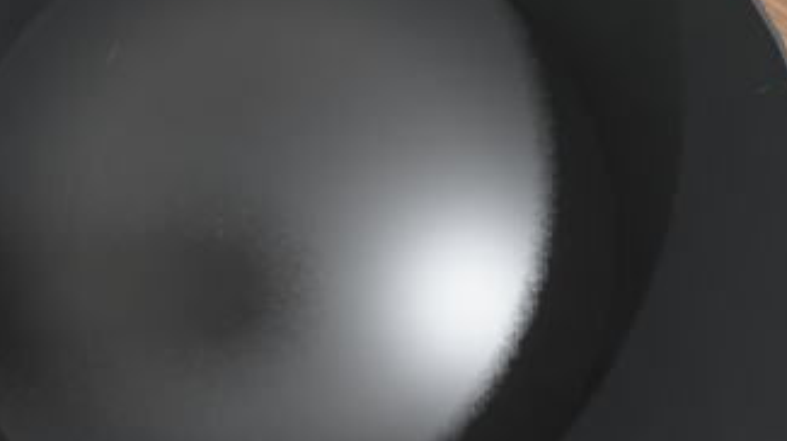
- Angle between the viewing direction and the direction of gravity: 9°
